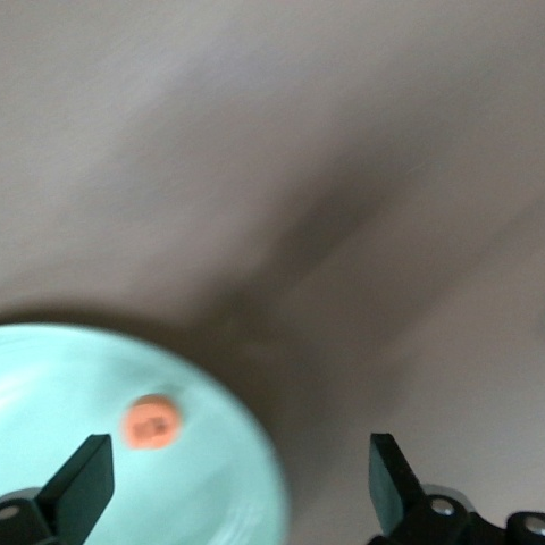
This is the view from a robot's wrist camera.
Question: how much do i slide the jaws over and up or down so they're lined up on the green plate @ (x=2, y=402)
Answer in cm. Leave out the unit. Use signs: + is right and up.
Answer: (-11.0, 0.3)

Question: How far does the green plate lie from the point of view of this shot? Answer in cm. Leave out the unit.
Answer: 19.7

